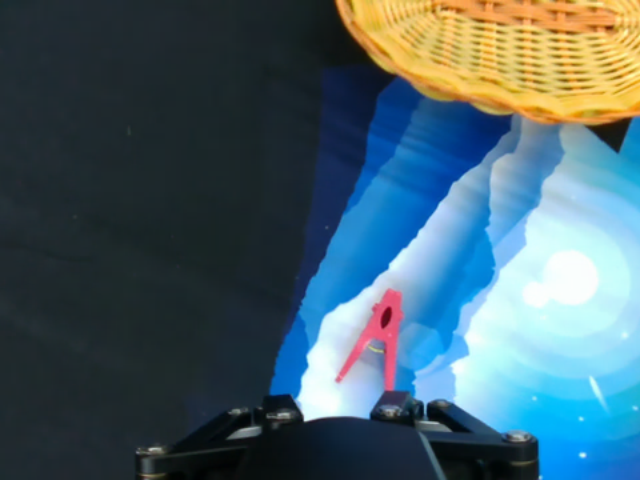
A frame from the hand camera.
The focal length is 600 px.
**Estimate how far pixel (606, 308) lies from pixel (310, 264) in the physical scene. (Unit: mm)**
161 millimeters

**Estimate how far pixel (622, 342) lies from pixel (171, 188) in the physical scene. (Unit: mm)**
258 millimeters

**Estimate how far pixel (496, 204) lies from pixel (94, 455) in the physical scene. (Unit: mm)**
251 millimeters

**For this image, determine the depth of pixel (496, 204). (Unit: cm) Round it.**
I'd say 33 centimeters.

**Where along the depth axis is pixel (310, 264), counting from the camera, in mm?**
Roughly 328 millimeters.

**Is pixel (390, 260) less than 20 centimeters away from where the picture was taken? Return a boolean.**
False

